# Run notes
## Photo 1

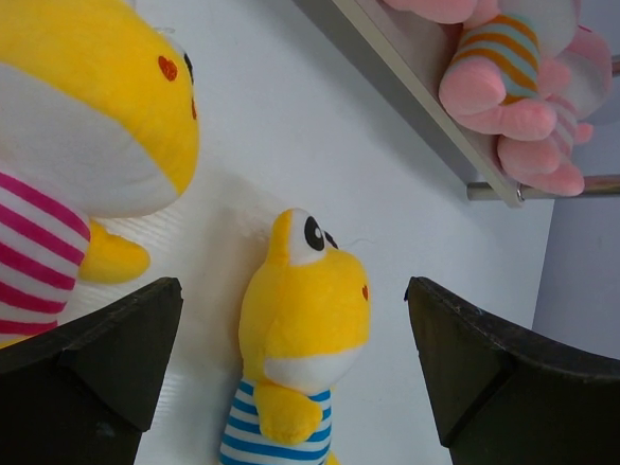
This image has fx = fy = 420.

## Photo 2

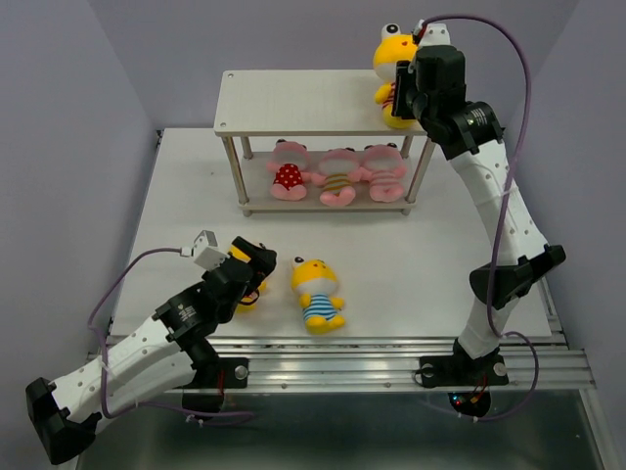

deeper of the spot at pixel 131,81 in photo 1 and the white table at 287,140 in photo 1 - the white table at 287,140 in photo 1
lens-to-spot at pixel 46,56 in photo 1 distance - 6 inches
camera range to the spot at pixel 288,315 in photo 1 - 10 inches
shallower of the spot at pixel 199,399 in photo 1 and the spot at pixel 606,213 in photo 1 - the spot at pixel 199,399 in photo 1
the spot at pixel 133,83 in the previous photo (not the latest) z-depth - 7 inches
